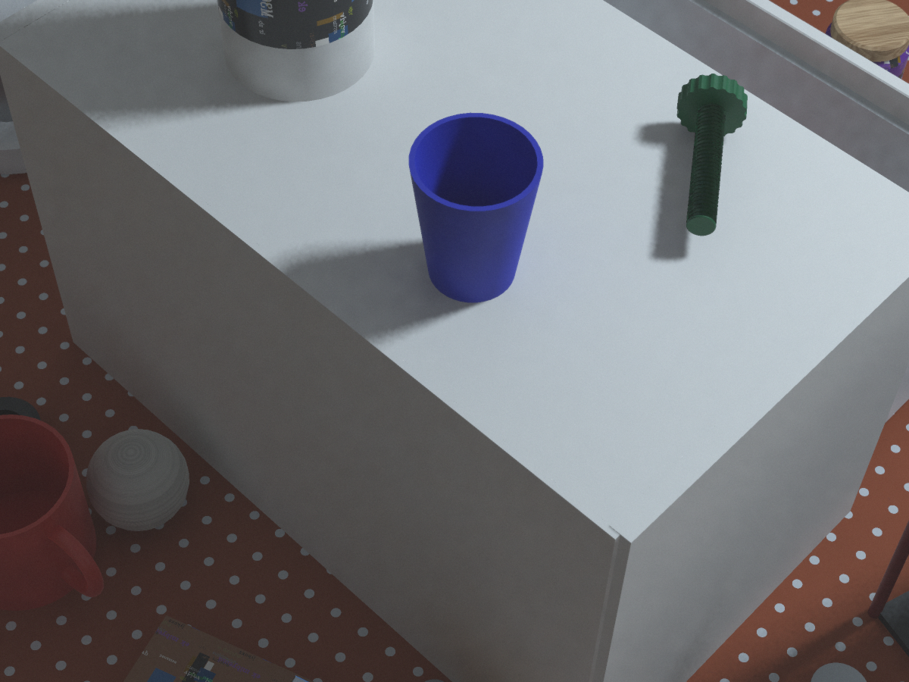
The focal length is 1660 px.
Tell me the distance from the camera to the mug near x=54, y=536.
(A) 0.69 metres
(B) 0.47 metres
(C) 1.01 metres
(C)

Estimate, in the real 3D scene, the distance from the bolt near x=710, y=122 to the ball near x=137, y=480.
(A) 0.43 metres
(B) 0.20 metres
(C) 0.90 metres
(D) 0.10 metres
(A)

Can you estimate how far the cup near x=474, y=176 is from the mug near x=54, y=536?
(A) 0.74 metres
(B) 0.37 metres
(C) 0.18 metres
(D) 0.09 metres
(B)

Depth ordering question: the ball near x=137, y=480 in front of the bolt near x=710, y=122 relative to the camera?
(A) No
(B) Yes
(A)

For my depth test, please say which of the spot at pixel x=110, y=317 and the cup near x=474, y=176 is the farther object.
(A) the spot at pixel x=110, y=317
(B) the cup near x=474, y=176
(A)

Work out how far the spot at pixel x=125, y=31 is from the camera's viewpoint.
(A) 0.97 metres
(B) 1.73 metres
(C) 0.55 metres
(A)

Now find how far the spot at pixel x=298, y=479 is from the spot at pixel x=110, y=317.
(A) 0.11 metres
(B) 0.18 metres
(B)

